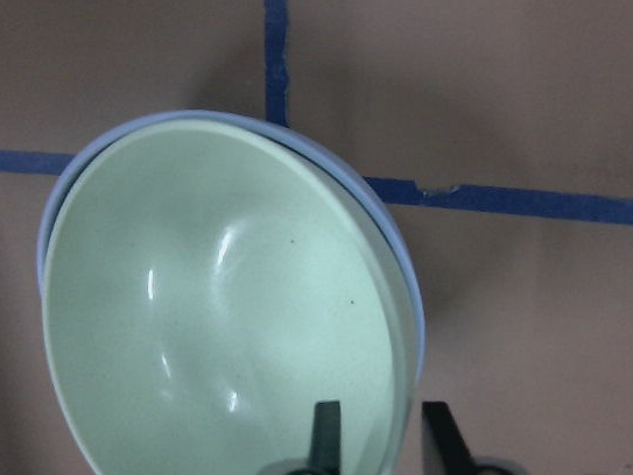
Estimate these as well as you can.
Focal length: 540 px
1. What depth would a depth sensor at the camera report for the spot at pixel (278,248)? Give it in inches. Roughly is fine.
8
2. distance from the spot at pixel (600,47) to the spot at pixel (503,305)? Give it in inches. Roughly is fine.
4
3. Measure the spot at pixel (18,133) to the spot at pixel (328,37), straight line. Give it in inches. Roughly is fine.
6
4. What's the range from the camera to the spot at pixel (328,37)? Give it in inches. Roughly is fine.
8
5. How far is the spot at pixel (328,188) from where the picture was taken? Give it in inches. Roughly is fine.
5
6. What's the distance to the spot at pixel (600,47) from the camera position? Give it in inches. Roughly is fine.
7
